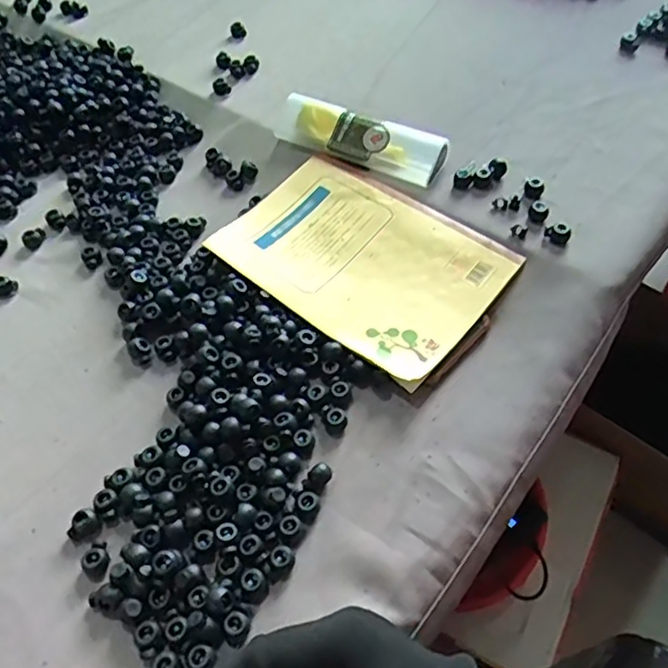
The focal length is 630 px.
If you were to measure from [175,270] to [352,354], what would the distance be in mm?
169

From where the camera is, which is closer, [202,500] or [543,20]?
[202,500]

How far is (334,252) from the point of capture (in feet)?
1.644

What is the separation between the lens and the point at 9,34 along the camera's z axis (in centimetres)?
74.6

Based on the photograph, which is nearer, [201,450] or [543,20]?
[201,450]

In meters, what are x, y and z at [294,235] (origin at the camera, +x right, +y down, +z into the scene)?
(-0.032, -0.079, 0.513)

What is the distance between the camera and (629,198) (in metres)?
0.503

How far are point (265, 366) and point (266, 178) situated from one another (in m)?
0.202

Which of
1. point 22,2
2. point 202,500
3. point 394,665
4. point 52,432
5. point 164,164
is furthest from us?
point 22,2

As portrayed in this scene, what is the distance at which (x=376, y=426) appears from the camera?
42.0cm

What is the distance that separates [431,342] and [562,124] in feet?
0.912

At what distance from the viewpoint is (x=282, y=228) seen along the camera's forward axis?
0.518m

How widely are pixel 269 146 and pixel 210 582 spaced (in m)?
0.386

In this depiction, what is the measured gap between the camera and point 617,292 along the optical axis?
45.6cm

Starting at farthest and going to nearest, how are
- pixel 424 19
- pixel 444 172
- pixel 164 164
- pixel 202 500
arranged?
pixel 424 19 → pixel 164 164 → pixel 444 172 → pixel 202 500

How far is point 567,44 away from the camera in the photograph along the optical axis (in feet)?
2.122

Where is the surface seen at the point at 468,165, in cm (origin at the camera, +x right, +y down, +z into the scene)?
(11.1, -13.9, 52.2)

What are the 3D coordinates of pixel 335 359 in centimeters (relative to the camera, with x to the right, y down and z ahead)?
(0.1, 1.8, 44.3)

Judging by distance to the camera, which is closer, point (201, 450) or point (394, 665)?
point (394, 665)

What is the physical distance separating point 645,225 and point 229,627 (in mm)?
402

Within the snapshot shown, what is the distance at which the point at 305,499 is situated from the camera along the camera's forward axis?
0.386m

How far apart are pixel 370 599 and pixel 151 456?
164mm

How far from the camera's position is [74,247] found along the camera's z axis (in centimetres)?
53.8
